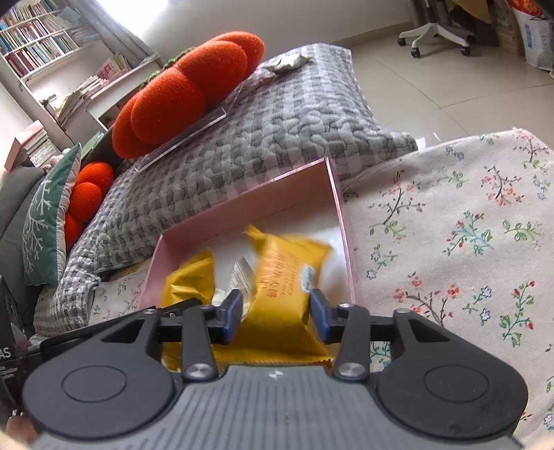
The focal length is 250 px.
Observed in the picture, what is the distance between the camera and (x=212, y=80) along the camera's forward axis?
1.158ft

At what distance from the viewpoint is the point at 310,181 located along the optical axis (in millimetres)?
267

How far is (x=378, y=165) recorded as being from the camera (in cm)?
26.1

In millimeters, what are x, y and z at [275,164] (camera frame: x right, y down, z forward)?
(1, -82, 291)

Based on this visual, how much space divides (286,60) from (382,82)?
2.932 ft

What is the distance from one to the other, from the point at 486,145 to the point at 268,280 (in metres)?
0.283

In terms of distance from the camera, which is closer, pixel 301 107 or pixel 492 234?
pixel 492 234

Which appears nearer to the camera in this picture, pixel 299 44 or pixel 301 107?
pixel 301 107

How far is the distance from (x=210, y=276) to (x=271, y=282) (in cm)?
9.1

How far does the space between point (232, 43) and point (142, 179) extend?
318mm

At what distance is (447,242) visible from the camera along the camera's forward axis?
0.185 meters

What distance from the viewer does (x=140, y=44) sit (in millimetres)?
1425

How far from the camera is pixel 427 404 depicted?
39mm

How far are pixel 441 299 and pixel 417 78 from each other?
1235 millimetres

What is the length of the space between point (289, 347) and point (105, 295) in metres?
0.446

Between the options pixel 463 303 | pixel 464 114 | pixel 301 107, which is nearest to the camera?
pixel 463 303

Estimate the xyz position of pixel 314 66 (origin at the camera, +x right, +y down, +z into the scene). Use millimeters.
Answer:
(79, -332, 423)

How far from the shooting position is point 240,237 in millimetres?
317

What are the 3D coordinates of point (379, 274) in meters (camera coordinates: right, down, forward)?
(0.089, 0.033, 0.204)

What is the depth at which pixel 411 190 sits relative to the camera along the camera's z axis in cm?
23.5

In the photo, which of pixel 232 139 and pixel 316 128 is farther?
pixel 232 139

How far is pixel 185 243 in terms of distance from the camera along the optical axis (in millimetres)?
354

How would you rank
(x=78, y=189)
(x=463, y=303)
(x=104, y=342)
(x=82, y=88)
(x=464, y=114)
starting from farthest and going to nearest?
(x=82, y=88)
(x=464, y=114)
(x=78, y=189)
(x=463, y=303)
(x=104, y=342)
